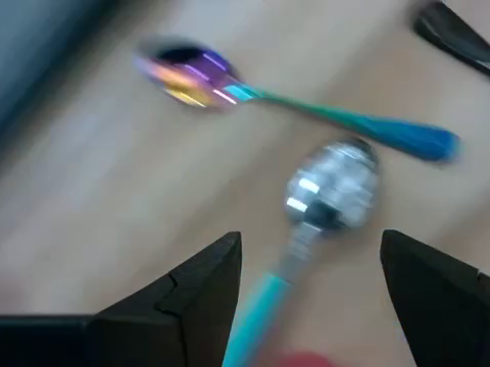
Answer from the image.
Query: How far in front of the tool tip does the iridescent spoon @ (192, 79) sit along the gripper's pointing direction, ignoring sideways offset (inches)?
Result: approximately 3.8 inches
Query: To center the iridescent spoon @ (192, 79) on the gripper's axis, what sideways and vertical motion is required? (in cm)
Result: left by 6.0 centimetres, up by 4.9 centimetres
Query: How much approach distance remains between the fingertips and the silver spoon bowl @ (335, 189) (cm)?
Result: approximately 6.4 centimetres
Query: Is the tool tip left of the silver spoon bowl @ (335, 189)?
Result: yes
